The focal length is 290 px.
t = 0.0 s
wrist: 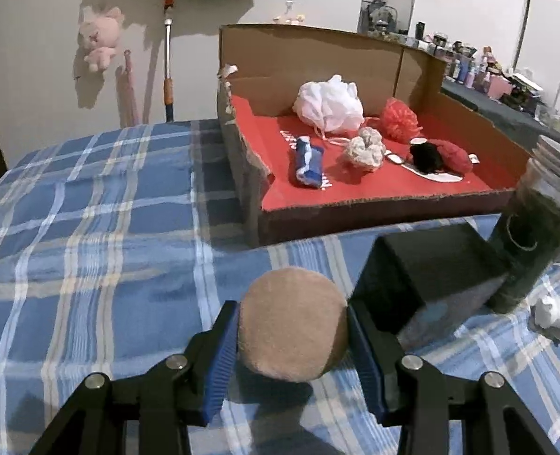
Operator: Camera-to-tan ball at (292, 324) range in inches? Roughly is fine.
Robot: Approx. 4 inches.
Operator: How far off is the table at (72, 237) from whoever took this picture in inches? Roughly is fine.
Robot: Approx. 7 inches.
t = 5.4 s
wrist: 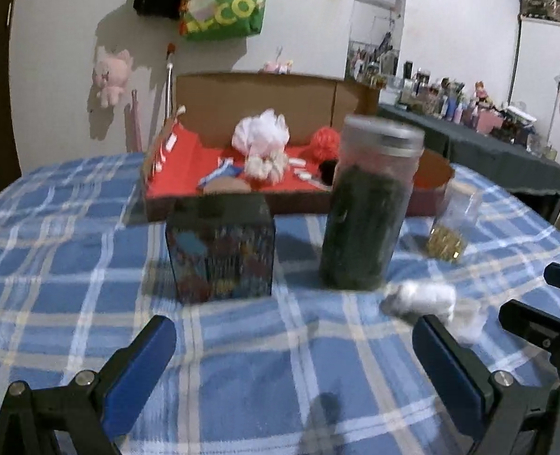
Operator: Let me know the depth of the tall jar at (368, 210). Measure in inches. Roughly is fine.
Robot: Approx. 7 inches.
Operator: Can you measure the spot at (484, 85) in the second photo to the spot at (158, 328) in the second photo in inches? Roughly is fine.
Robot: Approx. 82 inches.
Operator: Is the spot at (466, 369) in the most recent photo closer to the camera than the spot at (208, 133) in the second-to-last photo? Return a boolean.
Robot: True
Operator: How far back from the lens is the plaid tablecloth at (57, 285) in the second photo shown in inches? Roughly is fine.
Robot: Approx. 7 inches.
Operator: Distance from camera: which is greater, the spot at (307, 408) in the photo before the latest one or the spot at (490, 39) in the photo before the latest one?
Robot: The spot at (490, 39) in the photo before the latest one.
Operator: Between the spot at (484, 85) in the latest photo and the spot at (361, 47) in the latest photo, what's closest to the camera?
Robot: The spot at (361, 47) in the latest photo.
